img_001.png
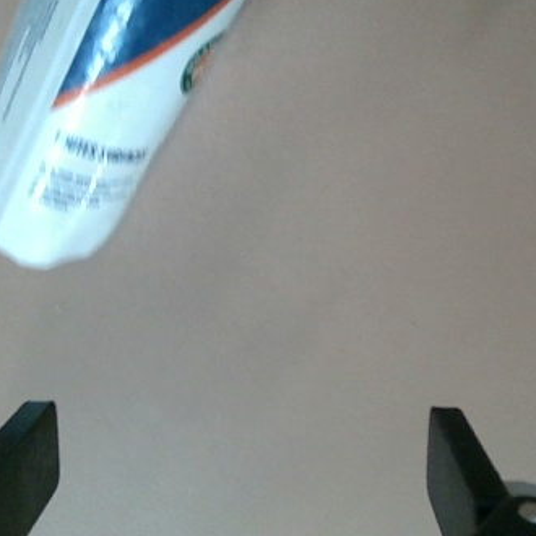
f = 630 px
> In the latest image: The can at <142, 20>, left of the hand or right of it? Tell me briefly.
Left for the can at <142, 20>.
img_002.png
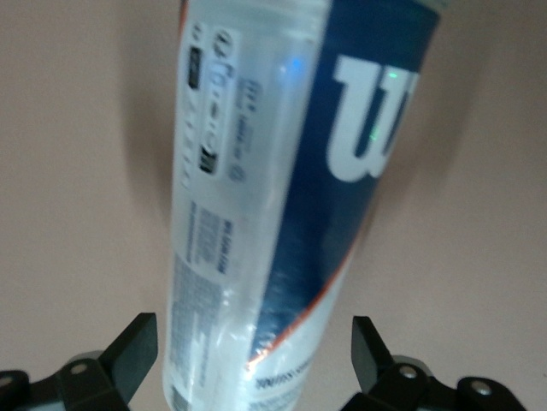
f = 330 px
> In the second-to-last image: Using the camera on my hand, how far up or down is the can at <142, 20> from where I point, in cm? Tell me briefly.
12.0 cm up in the wrist view.
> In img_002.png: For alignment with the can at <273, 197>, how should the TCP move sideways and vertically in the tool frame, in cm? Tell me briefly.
Move the gripper 1.0 cm right and 7.1 cm up.
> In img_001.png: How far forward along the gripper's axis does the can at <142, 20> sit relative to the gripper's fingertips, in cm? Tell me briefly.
Looks like 6.1 cm.
